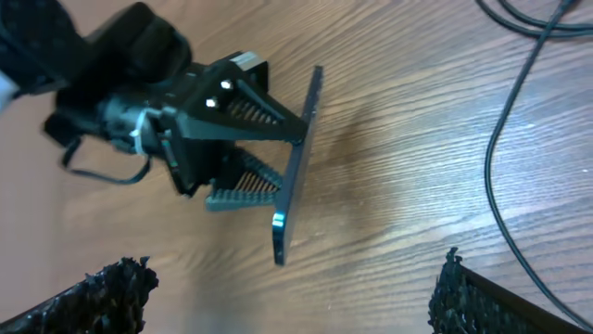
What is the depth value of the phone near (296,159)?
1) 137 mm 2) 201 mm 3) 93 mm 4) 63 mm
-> 2
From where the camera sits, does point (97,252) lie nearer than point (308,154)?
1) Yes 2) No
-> 2
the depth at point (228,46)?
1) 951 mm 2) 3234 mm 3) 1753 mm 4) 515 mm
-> 4
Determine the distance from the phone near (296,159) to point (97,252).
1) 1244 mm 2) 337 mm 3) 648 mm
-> 3
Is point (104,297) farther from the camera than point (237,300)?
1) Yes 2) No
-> 2
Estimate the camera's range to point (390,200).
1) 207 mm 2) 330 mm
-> 2
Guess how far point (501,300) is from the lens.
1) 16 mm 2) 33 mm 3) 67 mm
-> 3
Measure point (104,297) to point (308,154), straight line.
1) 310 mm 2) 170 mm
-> 2
